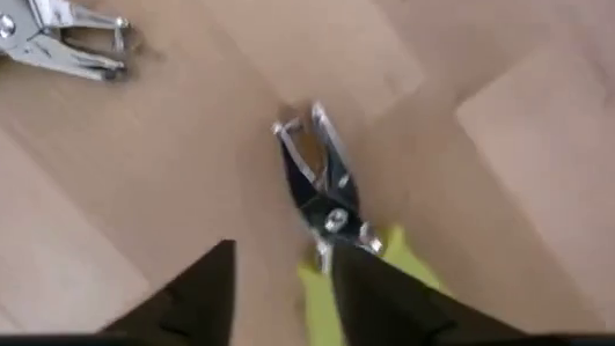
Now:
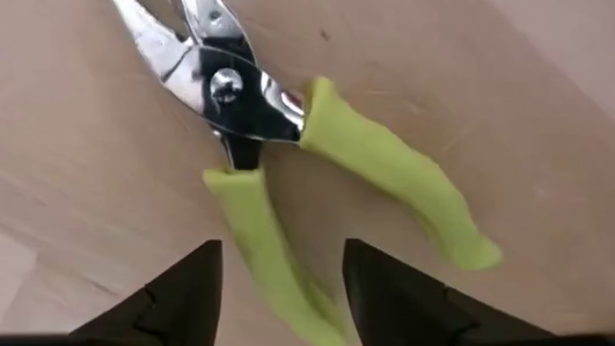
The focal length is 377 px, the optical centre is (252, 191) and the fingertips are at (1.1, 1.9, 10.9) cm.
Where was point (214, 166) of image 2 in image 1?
[306, 266]
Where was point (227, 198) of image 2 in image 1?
[310, 289]
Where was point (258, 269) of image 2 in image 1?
out of view
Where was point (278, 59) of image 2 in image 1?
[373, 207]
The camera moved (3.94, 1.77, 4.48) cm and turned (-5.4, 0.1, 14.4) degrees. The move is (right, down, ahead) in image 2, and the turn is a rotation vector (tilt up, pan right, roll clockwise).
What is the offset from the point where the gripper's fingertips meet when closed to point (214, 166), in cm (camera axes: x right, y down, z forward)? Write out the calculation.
Match in image 1: (306, 266)
Lens distortion: small
With the camera's turn undone = (306, 266) rotated by (5.4, -0.1, -14.4) degrees = (317, 215)
Parallax in x = 317 - 214 = 103 px
Pixels from centre = 317 - 252 = 65 px
Depth = (focal length * move right - pixels from centre * move ahead) / parallax = (377 * 3.94 - 65 * 4.48) / 103 = (1485.38 - 291.2) / 103 = 1194.18 / 103 = 11.6 cm
Right of the camera = (x - centre x) * depth / focal length = (214 - 252) * 11.6 / 377 = -1.2 cm
Down from the camera = (y - centre y) * depth / focal length = (166 - 191) * 11.6 / 377 = -0.8 cm
From the fingertips = (right, down, depth) - fingertips = (-1.2, -0.8, 11.6) - (1.1, 1.9, 10.9) = (-2.3, -2.7, 0.7) cm
Between the fingers? no
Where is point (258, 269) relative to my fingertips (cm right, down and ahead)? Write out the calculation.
Match in image 1: out of view, so can't triangulate
Depth by eye: about 11.0 cm
Right of the camera = (x - centre x) * depth / focal length = (258 - 252) * 11.0 / 377 = 0.2 cm
Down from the camera = (y - centre y) * depth / focal length = (269 - 191) * 11.0 / 377 = 2.3 cm
From the fingertips = (right, down, depth) - fingertips = (0.2, 2.3, 11.0) - (1.1, 1.9, 10.9) = (-0.9, 0.4, 0.1) cm
Between the fingers? yes
